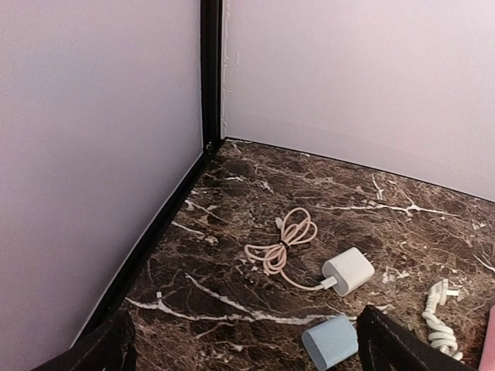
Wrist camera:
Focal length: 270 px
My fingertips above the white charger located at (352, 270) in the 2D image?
No.
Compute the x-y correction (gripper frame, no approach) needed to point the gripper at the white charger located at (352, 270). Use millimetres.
The alignment correction needed for the white charger located at (352, 270) in the end effector's frame is 115 millimetres to the right and 99 millimetres down.
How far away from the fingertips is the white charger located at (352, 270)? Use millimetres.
The gap is 204 millimetres.
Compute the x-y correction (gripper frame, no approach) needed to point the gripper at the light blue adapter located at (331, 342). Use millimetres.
You'd move 77 millimetres to the right and 118 millimetres down.
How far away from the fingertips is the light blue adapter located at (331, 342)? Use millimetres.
The gap is 154 millimetres.
